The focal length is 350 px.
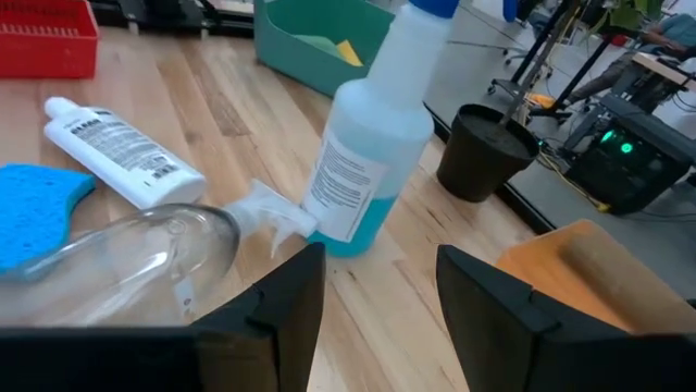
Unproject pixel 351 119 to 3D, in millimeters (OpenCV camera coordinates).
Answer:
(3, -60, 268)

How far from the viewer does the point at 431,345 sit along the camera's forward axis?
0.324m

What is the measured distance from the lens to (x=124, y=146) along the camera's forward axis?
336mm

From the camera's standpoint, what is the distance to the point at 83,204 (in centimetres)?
31.7

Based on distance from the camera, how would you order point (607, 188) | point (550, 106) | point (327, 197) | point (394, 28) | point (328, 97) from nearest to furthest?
1. point (394, 28)
2. point (327, 197)
3. point (328, 97)
4. point (607, 188)
5. point (550, 106)

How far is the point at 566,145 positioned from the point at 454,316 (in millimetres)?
3351

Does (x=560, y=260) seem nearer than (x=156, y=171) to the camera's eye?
No

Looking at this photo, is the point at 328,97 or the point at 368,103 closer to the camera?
the point at 368,103

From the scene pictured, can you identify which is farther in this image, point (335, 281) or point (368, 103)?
point (335, 281)

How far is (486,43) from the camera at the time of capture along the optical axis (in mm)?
4652

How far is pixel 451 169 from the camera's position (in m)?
0.491

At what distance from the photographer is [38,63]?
1.318ft

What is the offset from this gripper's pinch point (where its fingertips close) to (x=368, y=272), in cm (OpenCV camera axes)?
(1.0, 5.8, 25.2)

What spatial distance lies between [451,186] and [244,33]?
481mm

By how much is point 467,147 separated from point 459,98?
2.906 meters

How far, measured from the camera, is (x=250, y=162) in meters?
0.426

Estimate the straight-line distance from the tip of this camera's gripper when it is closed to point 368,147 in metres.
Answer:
0.171

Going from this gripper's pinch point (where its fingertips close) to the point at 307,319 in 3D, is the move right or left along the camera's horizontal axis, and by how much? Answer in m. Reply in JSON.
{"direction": "left", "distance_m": 0.020}

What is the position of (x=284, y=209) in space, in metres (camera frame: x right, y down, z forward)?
(-0.058, 0.010, 0.322)

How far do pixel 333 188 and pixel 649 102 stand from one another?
3.150 m

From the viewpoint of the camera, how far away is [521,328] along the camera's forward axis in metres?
0.062

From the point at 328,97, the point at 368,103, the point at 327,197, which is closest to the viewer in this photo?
the point at 368,103

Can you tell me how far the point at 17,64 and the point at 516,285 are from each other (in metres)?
0.542

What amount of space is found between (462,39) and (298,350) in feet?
16.598

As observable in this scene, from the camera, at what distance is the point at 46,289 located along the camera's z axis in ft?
0.695

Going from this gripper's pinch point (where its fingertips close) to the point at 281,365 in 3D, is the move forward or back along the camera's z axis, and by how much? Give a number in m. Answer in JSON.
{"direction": "back", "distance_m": 0.045}

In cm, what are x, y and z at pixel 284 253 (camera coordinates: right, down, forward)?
(-6.3, 5.4, 34.8)
